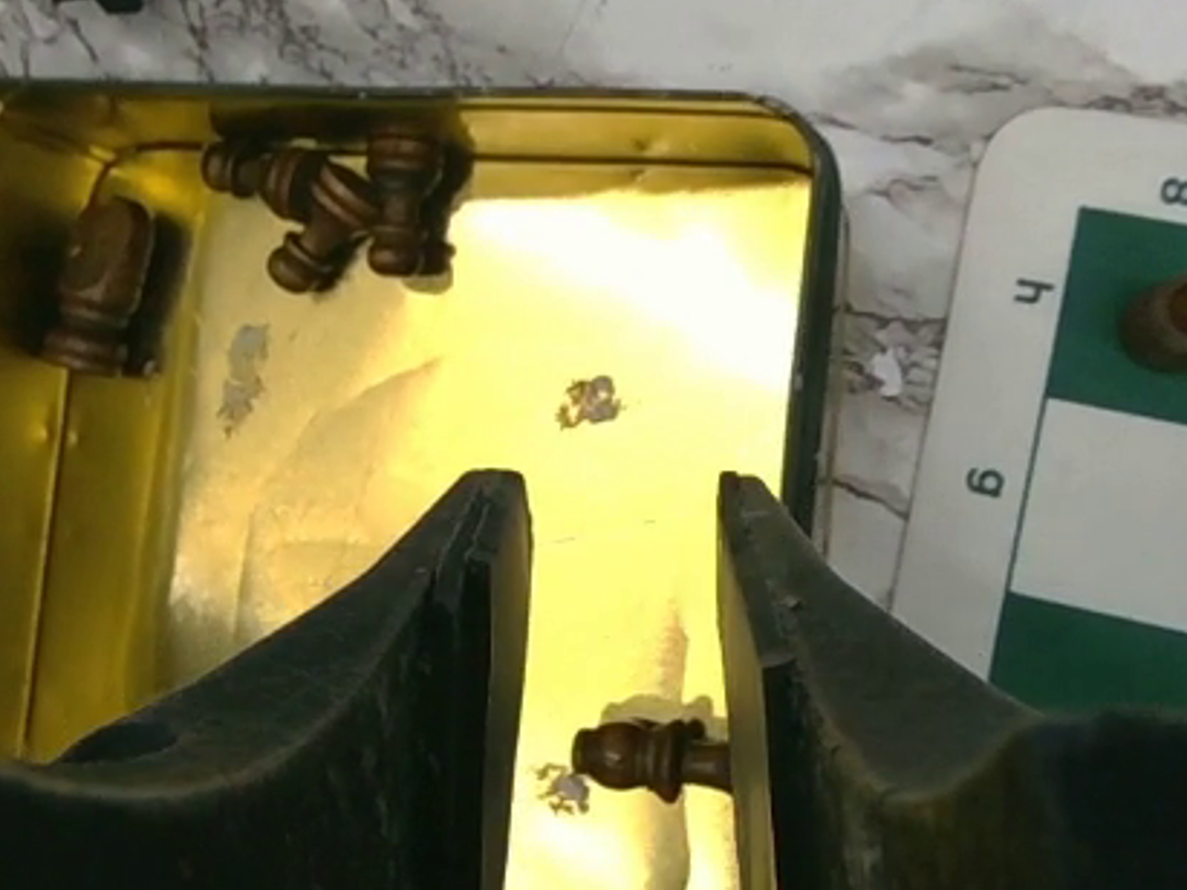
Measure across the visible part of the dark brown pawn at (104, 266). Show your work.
Real span ≈ 3.8 cm
Opposite edges: (79, 372), (121, 197)
Apparent span = √((121 − 79)² + (372 − 197)²) = 180 px
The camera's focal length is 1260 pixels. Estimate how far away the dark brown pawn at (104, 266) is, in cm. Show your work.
Distance from the camera = focal length × real span ÷ apparent span = 1260 × 3.8 ÷ 180 = 26.6 cm
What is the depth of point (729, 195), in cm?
25.5
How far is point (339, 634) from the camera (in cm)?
9.3
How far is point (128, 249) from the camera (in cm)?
26.6
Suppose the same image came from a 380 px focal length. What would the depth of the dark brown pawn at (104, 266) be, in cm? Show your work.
Distance from the camera = focal length × real span ÷ apparent span = 380 × 3.8 ÷ 180 = 8.0 cm
